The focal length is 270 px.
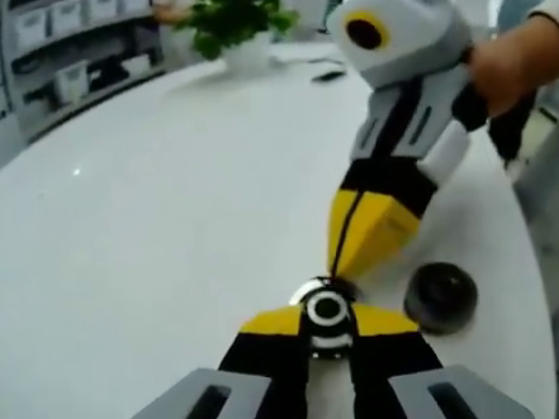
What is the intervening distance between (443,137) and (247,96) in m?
0.482

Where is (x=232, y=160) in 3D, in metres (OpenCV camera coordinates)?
(-0.054, -0.055, 0.301)

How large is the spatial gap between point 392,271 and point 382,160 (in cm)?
7.2

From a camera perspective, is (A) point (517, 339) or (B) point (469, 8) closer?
(A) point (517, 339)

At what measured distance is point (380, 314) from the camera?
0.317 feet

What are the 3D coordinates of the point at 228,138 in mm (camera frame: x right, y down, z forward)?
(-70, -94, 351)

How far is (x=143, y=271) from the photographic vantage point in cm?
18.4

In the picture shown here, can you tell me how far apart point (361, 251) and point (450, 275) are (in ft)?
0.179

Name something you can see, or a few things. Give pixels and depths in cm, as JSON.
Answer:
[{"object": "potted plant", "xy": [233, 12], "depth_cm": 56.3}, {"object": "wheel", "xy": [327, 310], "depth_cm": 12.3}]

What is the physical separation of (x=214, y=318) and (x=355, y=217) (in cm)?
10.1

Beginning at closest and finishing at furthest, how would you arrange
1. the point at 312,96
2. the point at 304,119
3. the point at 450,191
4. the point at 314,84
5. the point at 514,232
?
the point at 514,232, the point at 450,191, the point at 304,119, the point at 312,96, the point at 314,84

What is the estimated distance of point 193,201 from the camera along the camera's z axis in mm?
247

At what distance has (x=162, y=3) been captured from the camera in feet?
3.664

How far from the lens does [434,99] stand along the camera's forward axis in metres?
0.117

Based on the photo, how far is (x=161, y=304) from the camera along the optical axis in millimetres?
160

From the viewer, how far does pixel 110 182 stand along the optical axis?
29.9cm

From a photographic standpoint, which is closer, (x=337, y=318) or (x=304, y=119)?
(x=337, y=318)

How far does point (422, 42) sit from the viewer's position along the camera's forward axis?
0.349 feet
